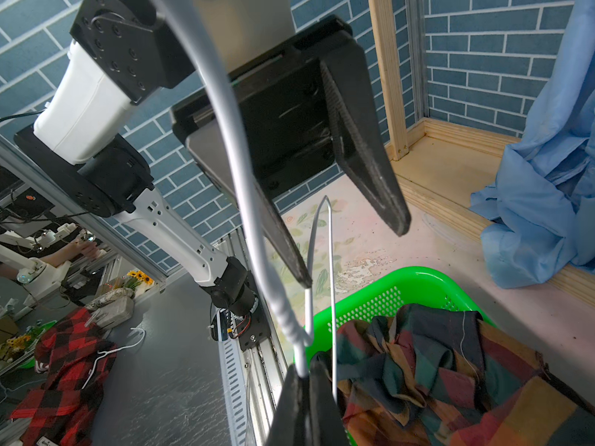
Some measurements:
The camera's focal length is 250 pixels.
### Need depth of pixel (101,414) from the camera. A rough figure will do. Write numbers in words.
Fifty-seven centimetres

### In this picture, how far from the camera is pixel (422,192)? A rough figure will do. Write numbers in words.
Fifty-six centimetres

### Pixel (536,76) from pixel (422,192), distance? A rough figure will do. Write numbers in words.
Thirty-two centimetres

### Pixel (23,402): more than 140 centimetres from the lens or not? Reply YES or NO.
NO

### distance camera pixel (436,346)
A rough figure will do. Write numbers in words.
Thirty-one centimetres

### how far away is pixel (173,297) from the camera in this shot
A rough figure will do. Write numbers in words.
Seventy-four centimetres

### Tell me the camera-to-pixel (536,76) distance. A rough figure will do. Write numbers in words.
Fifty-three centimetres

